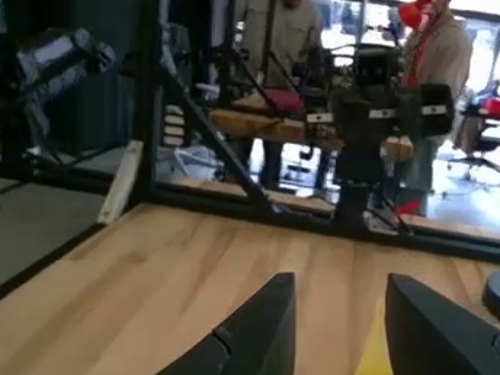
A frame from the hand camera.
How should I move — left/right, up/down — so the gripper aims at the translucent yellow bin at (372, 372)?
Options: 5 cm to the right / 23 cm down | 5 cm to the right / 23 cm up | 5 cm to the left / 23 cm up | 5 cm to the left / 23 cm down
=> 5 cm to the right / 23 cm down
